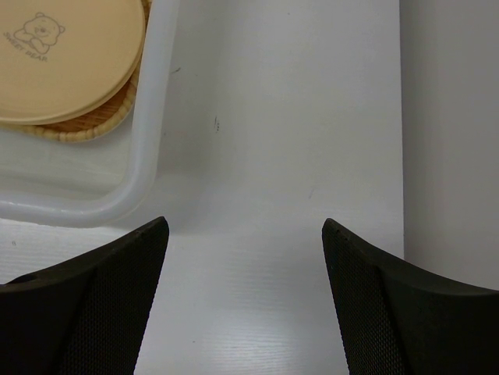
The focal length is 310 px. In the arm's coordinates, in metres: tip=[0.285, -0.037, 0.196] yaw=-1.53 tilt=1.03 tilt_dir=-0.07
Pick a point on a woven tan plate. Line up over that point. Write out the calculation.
Woven tan plate: pixel (99, 121)
Going straight down, the gripper lands at: (222, 229)
Gap right in the image: about -0.122 m
Gap up in the image: about 0.102 m
Image right, in the arm's axes = (cos(yaw), sin(yaw)) = (cos(-1.53), sin(-1.53)) = (0.041, -0.999)
Image up, in the arm's axes = (-sin(yaw), cos(yaw)) = (0.999, 0.041)
Move = gap right * image right + gap up * image up = -0.122 * (0.041, -0.999) + 0.102 * (0.999, 0.041) = (0.097, 0.126) m
New position = tip + move = (0.285, -0.037) + (0.097, 0.126) = (0.382, 0.089) m
Length of the move = sqrt(0.097^2 + 0.126^2) = 0.159 m
Lined up to begin with (within 0.02 m)? 0.159 >= 0.02, so no
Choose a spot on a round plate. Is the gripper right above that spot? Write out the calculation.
Round plate: pixel (70, 54)
Going straight down, the gripper lands at: (222, 229)
Gap right in the image: about -0.149 m
Gap up in the image: about 0.163 m
Image right, in the arm's axes = (cos(yaw), sin(yaw)) = (cos(-1.53), sin(-1.53)) = (0.041, -0.999)
Image up, in the arm's axes = (-sin(yaw), cos(yaw)) = (0.999, 0.041)
Move = gap right * image right + gap up * image up = -0.149 * (0.041, -0.999) + 0.163 * (0.999, 0.041) = (0.157, 0.156) m
New position = tip + move = (0.285, -0.037) + (0.157, 0.156) = (0.442, 0.119) m
Length of the move = sqrt(0.157^2 + 0.156^2) = 0.221 m
Lined up (within 0.02 m)? 0.221 >= 0.02, so no
